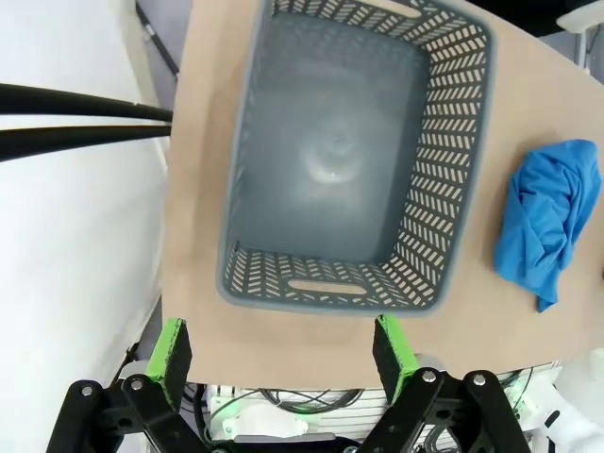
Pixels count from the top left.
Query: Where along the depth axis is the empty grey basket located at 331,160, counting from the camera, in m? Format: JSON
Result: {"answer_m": 0.391}
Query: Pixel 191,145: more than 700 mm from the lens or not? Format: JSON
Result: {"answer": false}
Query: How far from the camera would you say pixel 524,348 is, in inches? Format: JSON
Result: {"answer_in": 21.5}
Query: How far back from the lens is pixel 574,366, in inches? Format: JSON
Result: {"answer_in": 30.8}
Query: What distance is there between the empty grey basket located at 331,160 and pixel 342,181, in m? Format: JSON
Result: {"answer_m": 0.028}
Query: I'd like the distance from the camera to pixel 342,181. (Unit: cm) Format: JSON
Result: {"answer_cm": 40.0}
